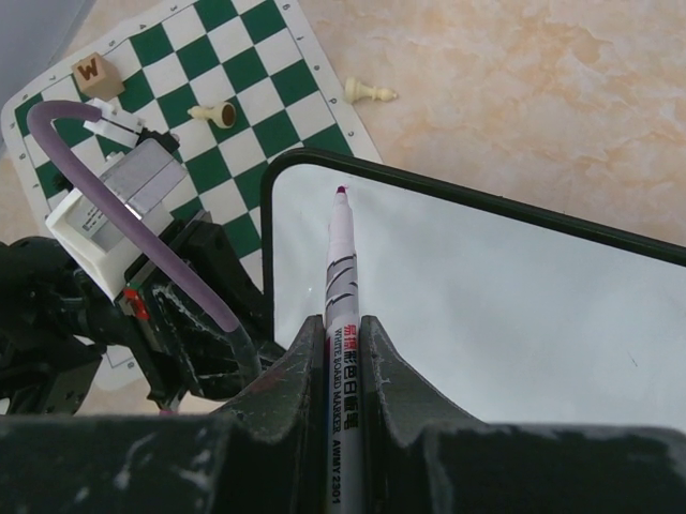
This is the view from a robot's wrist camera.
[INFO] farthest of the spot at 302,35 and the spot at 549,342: the spot at 302,35
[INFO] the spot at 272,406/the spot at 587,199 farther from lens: the spot at 587,199
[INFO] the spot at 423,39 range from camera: 425 millimeters
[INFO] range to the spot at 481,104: 410 millimeters
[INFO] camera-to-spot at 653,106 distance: 383 millimeters
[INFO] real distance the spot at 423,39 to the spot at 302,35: 116 millimeters
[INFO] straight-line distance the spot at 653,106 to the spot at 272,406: 441 millimeters
